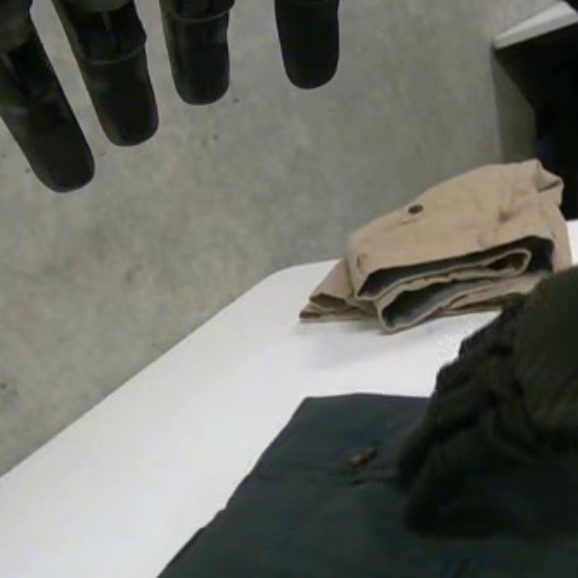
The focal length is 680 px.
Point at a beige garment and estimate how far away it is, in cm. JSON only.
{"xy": [449, 250], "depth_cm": 61.7}
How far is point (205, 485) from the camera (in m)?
0.523
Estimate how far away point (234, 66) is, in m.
0.980
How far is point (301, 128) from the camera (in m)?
1.092
